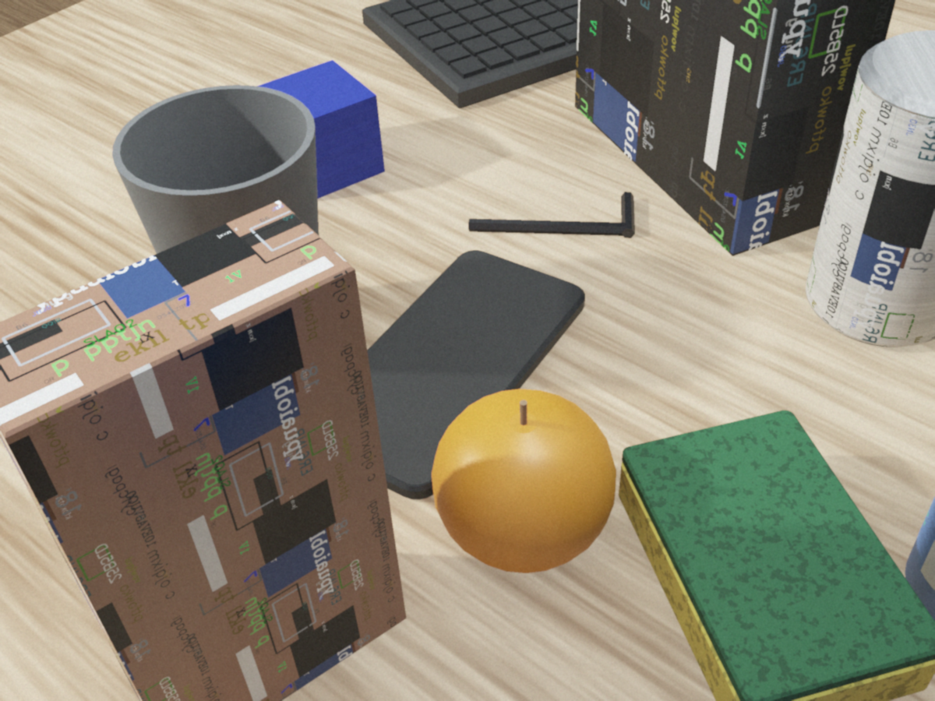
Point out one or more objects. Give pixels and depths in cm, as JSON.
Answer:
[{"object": "box", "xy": [212, 459], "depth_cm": 26.8}]

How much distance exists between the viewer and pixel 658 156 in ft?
1.797

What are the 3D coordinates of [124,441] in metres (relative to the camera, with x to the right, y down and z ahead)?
(-0.081, 0.021, 0.246)

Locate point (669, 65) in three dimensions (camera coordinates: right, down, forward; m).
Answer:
(0.099, -0.140, 0.510)

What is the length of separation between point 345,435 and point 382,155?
1.003 ft

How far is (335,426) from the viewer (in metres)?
0.291

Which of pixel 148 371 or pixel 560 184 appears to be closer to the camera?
pixel 148 371

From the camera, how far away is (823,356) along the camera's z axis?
1.516ft

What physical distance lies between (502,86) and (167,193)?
29.7 centimetres

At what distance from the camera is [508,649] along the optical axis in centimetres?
36.4

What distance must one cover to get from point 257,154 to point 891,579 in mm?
302

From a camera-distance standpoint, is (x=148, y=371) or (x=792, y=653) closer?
(x=148, y=371)

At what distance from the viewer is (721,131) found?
0.488 m

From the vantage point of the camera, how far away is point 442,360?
458mm

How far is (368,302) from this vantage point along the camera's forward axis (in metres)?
0.500

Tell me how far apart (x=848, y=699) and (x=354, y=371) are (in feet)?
0.632

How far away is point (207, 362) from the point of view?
0.816 ft

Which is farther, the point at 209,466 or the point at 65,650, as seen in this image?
the point at 65,650
